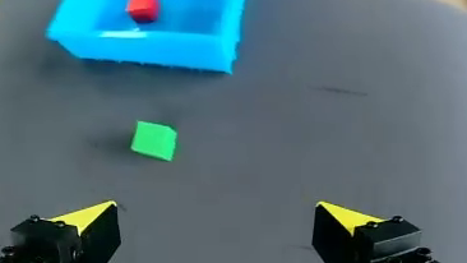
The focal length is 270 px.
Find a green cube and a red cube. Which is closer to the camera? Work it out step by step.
Green cube: at (155, 139), depth ≈ 24.9 cm
Red cube: at (142, 5), depth ≈ 30.2 cm
Compare the depths: 24.9 < 30.2
Closer to the camera: green cube
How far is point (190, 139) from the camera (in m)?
0.274
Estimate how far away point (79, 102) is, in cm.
31.2
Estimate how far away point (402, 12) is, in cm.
28.3
